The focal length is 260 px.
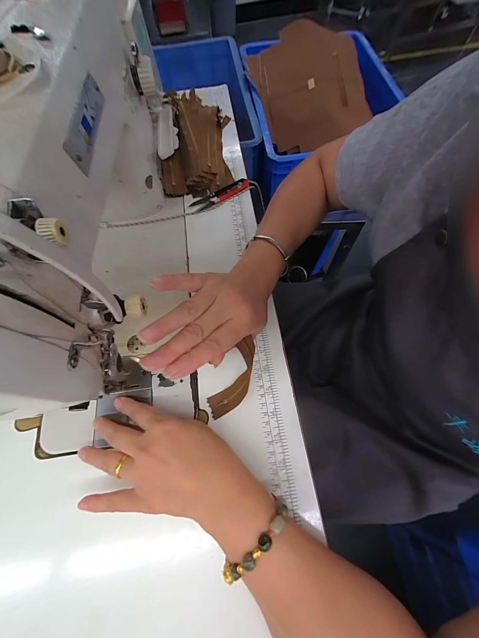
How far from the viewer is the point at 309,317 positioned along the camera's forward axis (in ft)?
1.659

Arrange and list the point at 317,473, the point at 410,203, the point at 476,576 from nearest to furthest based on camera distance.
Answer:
the point at 410,203 → the point at 317,473 → the point at 476,576

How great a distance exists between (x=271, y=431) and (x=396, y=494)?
0.736ft

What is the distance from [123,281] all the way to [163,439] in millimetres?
233

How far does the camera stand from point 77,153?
7.50 inches

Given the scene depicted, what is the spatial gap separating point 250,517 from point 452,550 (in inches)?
24.14

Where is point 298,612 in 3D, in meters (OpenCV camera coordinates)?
(0.042, 0.209, 0.181)

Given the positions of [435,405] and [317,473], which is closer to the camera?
[435,405]

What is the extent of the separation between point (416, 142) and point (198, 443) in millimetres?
347

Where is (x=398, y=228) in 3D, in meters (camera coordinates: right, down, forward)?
(0.166, -0.095, 0.267)

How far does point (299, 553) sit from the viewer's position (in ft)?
0.657

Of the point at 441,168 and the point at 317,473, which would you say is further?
the point at 317,473

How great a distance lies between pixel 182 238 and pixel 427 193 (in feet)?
1.018

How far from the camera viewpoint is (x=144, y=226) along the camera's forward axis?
1.327 feet

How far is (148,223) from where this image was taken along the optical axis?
405 mm

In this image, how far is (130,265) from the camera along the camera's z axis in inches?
14.99

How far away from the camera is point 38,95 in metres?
0.172

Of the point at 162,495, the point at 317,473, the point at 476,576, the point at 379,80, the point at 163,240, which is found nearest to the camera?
the point at 162,495

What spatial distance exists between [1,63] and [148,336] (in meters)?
0.208

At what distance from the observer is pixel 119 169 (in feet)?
1.091

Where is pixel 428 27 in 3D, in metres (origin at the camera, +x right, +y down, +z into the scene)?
(1.233, -1.900, 1.663)

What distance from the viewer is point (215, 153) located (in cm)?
45.4
